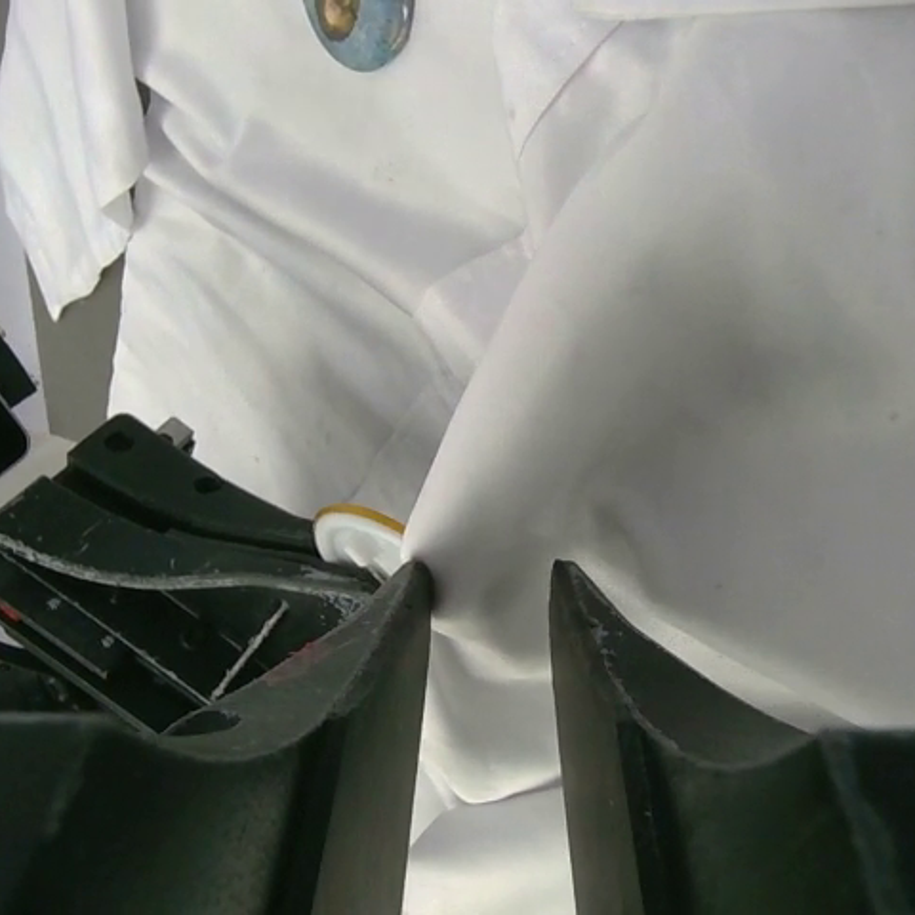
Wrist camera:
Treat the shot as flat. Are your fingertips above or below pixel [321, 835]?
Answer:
above
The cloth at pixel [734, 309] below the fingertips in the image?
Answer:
no
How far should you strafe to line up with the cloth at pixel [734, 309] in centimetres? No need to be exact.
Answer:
right: 5
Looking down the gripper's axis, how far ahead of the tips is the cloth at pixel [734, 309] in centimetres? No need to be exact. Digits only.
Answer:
4
